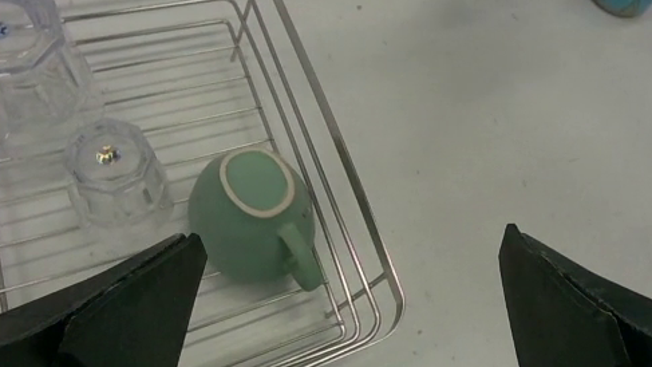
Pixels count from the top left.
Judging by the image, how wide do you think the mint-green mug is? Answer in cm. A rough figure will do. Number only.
8
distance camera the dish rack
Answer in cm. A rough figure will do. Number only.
45
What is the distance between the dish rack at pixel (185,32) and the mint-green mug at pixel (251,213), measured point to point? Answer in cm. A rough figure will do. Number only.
22
